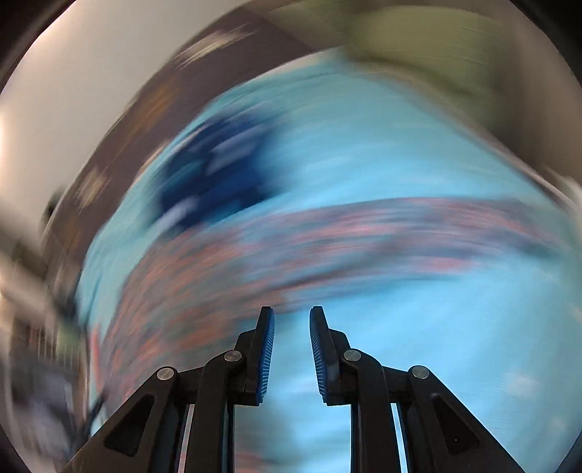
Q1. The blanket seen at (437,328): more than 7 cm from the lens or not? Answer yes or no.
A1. Yes

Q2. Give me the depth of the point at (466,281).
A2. 14.8 cm

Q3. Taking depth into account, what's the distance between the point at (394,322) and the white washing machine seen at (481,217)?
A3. I can't answer that: there isn't a white washing machine in the photo.

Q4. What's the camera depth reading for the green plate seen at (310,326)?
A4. The camera can't see the green plate from here.

